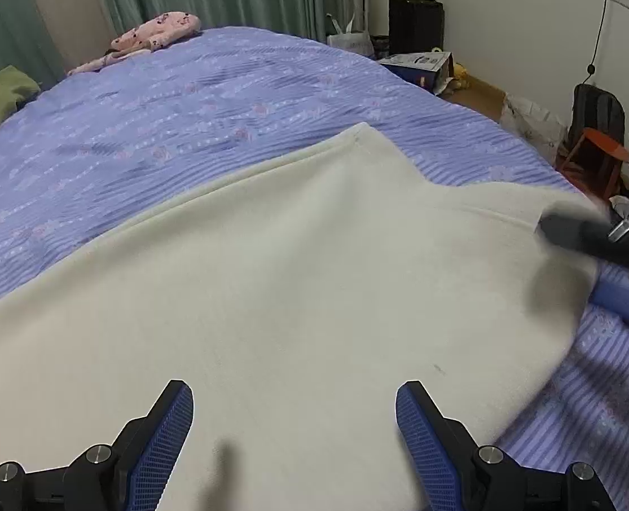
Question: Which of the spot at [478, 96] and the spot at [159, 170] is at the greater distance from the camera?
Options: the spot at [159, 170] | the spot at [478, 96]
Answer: the spot at [478, 96]

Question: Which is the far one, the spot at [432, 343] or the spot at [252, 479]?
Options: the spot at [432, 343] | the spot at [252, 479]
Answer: the spot at [432, 343]

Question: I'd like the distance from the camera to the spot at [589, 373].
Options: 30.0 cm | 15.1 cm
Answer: 15.1 cm

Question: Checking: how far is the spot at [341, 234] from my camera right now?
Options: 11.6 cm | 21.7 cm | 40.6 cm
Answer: 21.7 cm

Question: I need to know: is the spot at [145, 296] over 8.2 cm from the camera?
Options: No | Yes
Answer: Yes

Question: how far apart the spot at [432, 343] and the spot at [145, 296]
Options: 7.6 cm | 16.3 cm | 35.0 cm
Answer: 16.3 cm

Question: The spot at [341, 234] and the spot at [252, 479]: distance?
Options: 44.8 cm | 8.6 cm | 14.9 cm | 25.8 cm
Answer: 14.9 cm

